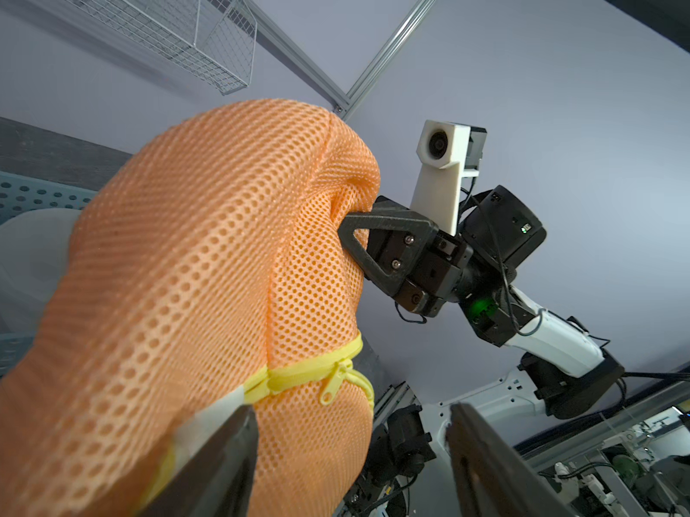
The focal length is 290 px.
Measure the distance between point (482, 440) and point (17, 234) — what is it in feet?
1.659

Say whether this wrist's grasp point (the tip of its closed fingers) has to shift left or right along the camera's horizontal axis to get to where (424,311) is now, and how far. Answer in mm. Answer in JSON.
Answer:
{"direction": "right", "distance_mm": 60}

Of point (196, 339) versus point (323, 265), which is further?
point (323, 265)

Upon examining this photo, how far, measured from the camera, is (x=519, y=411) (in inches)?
17.37

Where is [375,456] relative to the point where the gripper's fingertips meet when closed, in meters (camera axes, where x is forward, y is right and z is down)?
(0.418, 0.053, 0.276)

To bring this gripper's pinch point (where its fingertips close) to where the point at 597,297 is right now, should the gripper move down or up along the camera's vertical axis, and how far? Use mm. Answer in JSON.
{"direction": "down", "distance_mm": 30}

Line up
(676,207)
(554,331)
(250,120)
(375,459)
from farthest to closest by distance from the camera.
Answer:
1. (676,207)
2. (375,459)
3. (554,331)
4. (250,120)

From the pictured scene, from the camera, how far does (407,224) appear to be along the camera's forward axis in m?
0.211

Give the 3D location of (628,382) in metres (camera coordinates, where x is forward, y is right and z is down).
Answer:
(0.604, 0.598, 0.244)

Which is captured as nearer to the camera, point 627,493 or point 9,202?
point 9,202

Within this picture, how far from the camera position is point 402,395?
798 mm

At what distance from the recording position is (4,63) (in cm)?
45.2

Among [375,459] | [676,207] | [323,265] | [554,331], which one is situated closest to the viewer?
[323,265]

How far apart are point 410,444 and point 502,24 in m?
0.930

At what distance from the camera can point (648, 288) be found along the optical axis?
1.947 ft

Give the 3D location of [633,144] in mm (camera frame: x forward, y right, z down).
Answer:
(604, 615, -227)

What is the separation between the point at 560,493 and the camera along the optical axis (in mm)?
1007

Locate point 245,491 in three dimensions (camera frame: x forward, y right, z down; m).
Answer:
(0.087, -0.029, 0.064)

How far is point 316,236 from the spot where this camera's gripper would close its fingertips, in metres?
0.082

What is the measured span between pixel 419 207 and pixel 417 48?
31.41 inches

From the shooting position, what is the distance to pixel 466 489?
0.274 feet

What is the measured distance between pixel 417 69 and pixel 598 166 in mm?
515

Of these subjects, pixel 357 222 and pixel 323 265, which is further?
pixel 357 222

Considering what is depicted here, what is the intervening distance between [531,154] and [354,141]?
0.720 metres

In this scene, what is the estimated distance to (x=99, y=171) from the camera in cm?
55.4

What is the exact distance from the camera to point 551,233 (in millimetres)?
673

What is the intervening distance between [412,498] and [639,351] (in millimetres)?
551
